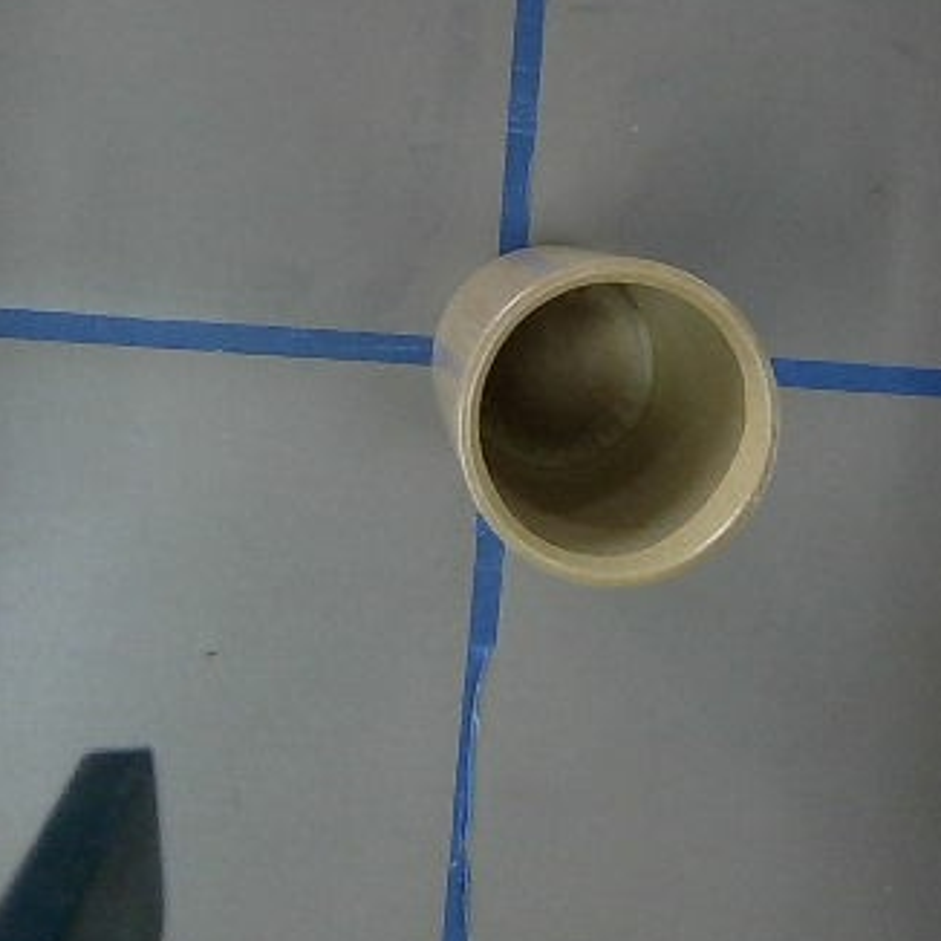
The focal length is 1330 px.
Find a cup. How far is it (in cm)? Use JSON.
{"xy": [604, 388], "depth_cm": 45.0}
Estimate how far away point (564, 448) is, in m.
0.447
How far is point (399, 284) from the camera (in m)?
0.455
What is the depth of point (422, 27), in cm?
44.9
